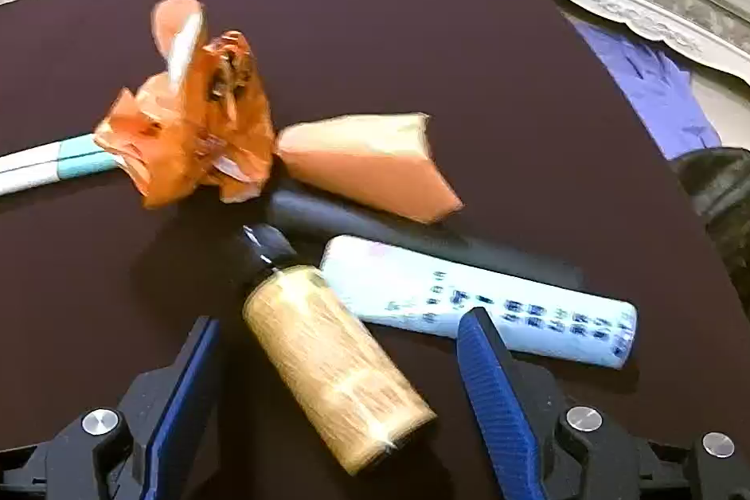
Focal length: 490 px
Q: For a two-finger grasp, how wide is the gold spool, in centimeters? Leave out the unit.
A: 2.3
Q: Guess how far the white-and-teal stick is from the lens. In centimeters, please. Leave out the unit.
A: 16.5
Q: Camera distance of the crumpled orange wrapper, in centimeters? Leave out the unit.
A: 12.2
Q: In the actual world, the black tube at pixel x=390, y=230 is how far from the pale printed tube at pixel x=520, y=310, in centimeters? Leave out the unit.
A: 4.4
